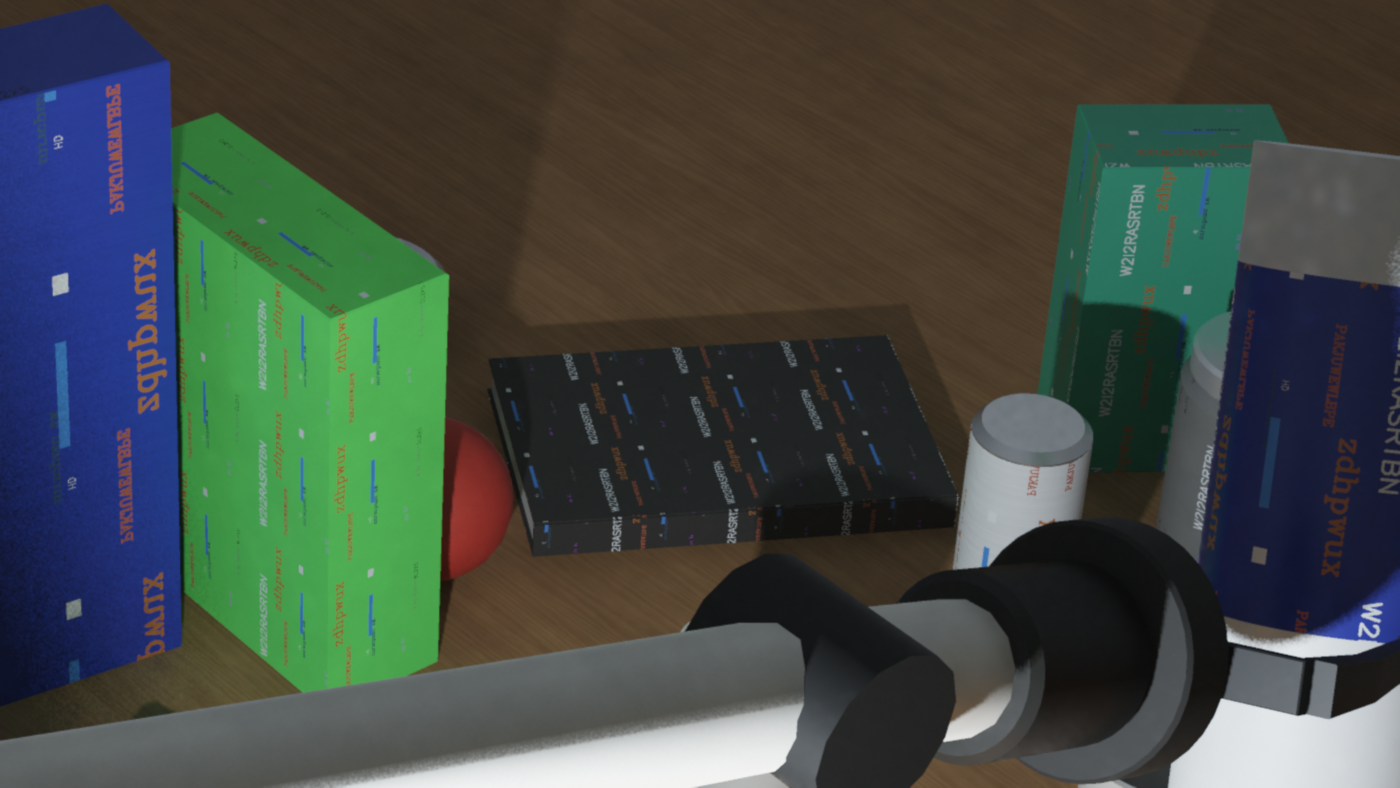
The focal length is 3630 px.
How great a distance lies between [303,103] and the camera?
6.671 feet

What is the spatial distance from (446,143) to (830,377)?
31.7cm

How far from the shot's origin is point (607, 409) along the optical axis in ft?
5.796

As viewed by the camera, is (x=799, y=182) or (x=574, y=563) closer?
(x=574, y=563)

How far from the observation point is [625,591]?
1677mm

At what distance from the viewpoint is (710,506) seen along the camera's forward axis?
170.5 centimetres

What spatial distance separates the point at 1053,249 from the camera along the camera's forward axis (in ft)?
6.410

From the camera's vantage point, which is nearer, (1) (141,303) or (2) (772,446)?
(1) (141,303)

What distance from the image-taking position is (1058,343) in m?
1.776

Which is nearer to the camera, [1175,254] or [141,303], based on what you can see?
[141,303]

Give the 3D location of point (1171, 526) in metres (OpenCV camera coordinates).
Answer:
(0.220, 0.062, 1.694)

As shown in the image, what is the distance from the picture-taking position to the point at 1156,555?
107.0cm

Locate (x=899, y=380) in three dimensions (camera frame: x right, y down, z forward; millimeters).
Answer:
(99, -7, 1804)

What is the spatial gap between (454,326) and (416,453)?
311mm

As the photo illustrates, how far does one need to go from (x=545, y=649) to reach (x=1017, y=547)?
0.572 metres

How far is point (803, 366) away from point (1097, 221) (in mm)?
187

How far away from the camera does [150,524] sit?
157.5cm
